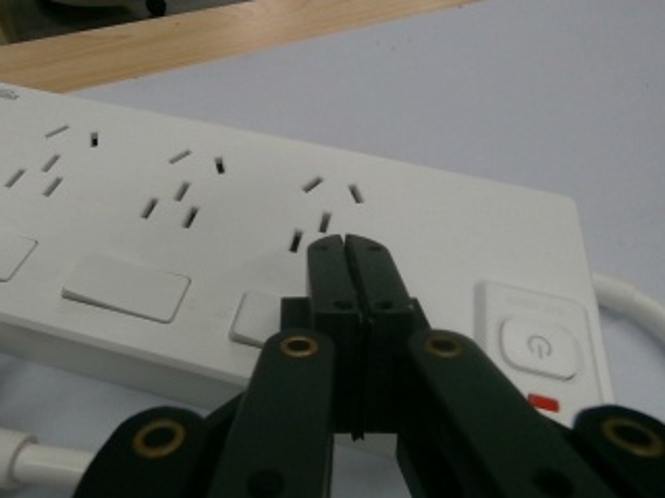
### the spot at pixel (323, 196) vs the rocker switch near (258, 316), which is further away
the spot at pixel (323, 196)

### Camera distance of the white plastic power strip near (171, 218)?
126 millimeters

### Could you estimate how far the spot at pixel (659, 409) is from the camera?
135 millimeters

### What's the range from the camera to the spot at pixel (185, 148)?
145 millimeters

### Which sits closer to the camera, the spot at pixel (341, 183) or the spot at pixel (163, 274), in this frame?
the spot at pixel (163, 274)

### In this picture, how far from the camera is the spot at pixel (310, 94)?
215 millimeters

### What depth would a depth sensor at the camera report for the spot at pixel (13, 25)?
1339 millimeters

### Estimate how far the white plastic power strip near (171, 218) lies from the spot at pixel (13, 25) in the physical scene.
1698 millimeters

